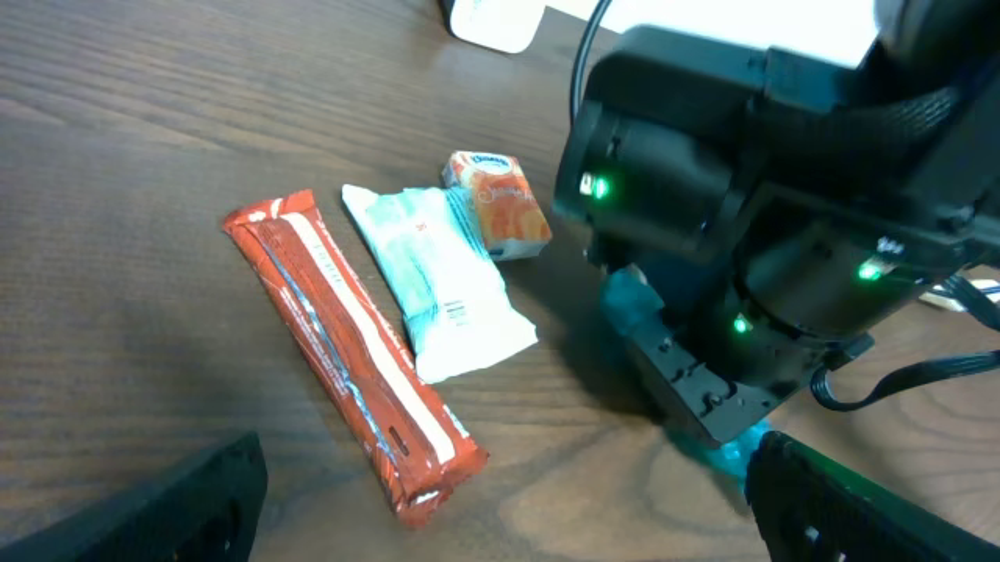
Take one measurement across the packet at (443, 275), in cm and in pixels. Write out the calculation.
Actual size: about 10.6 cm
Endpoints: (407, 190), (483, 367)
Size in the image = sqrt((483 - 407)^2 + (367 - 190)^2) = 193 px
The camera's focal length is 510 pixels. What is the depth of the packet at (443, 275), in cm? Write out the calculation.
Distance = focal length * actual size / size in the image = 510 * 10.6 / 193 = 28.0 cm
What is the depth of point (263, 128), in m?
0.309
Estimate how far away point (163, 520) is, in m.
0.069
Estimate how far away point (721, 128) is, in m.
0.154
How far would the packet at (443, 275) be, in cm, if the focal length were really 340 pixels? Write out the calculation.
Distance = focal length * actual size / size in the image = 340 * 10.6 / 193 = 18.7 cm
